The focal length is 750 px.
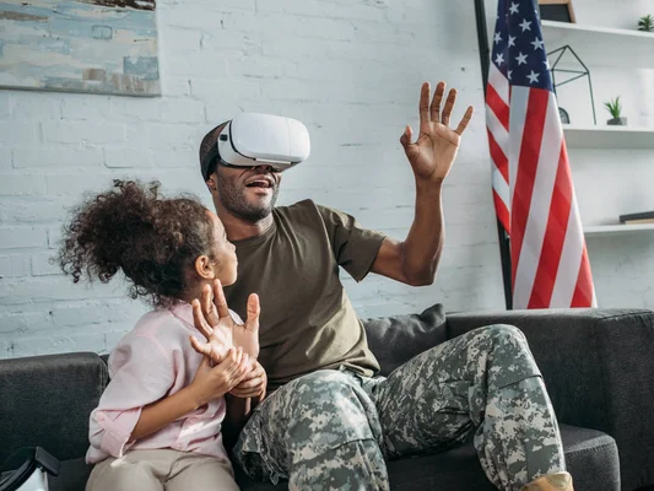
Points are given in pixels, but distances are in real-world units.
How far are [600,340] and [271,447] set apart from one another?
77cm

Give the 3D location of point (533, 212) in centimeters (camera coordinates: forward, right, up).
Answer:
(258, 71, 11)

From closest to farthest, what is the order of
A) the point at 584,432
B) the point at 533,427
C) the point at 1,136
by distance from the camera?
the point at 533,427, the point at 584,432, the point at 1,136

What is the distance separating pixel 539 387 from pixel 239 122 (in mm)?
876

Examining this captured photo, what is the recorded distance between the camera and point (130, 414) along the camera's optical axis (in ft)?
4.37

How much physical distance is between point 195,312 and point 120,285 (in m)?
1.05

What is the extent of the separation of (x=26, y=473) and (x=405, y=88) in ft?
6.50

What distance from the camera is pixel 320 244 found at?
189 cm

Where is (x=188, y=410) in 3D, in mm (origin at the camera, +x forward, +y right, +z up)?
(1338, -246, -293)

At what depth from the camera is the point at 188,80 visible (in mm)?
2419

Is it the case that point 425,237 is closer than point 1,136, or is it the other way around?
point 425,237

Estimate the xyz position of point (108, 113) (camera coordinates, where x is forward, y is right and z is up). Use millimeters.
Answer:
(2301, -666, 403)

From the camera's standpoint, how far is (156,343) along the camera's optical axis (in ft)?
4.55

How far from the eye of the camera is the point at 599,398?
165 cm

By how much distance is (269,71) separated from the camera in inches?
100

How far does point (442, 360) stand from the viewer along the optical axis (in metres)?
1.44

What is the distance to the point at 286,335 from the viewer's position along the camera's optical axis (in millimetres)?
1729

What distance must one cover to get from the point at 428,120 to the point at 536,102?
3.12ft

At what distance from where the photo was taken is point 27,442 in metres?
1.63

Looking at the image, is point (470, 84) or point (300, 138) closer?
point (300, 138)

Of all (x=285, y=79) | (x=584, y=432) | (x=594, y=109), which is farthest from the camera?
(x=594, y=109)

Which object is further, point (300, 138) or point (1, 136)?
point (1, 136)

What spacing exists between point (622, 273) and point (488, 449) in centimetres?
210
